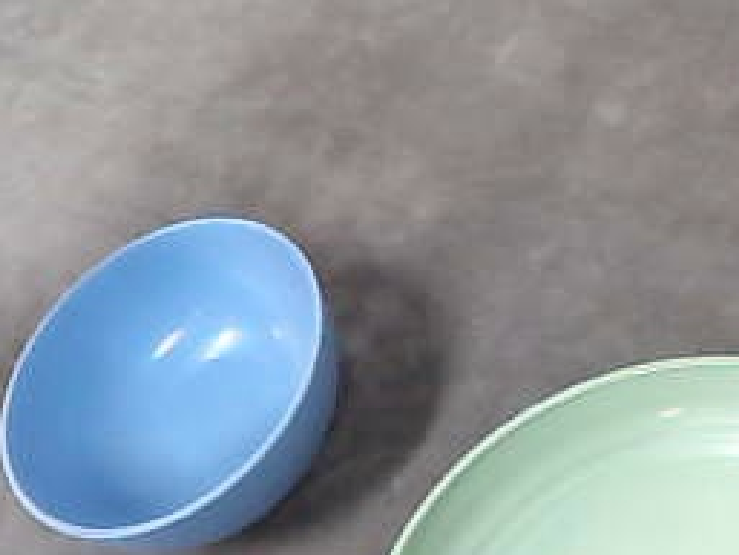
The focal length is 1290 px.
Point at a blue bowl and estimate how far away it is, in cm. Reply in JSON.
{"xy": [171, 389], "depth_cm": 53.1}
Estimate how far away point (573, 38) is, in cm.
54.5
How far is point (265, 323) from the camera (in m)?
0.518
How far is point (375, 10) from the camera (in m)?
0.618
